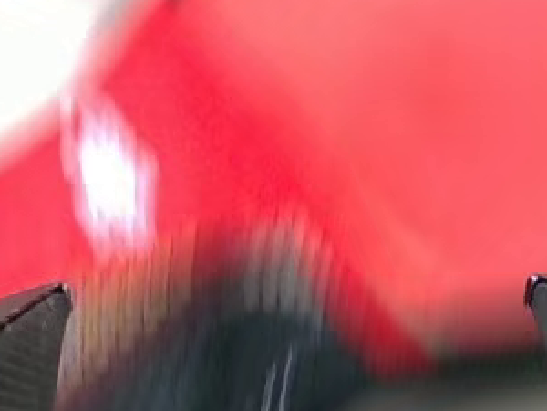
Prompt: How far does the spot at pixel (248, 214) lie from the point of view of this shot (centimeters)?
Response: 14.5 centimeters

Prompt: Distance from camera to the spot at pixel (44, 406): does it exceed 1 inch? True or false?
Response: True

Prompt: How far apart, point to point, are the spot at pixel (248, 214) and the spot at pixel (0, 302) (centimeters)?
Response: 6.4 centimeters

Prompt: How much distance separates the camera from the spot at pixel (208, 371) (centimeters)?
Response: 13.2 centimeters

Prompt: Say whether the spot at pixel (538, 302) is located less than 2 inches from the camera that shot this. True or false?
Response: False

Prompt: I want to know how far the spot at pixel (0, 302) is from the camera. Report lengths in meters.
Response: 0.088 meters

